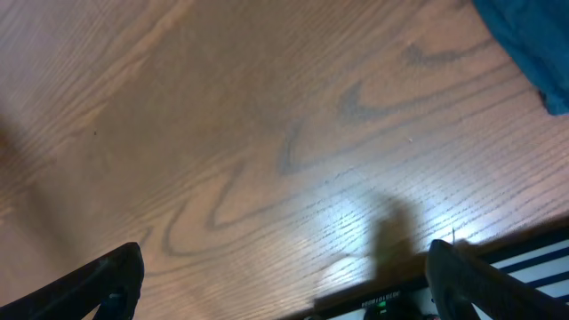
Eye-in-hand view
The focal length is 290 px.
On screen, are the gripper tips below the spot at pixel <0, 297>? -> no
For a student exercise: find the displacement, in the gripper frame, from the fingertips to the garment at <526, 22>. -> right 188mm; up 75mm; forward 174mm
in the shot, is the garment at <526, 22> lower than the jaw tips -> no
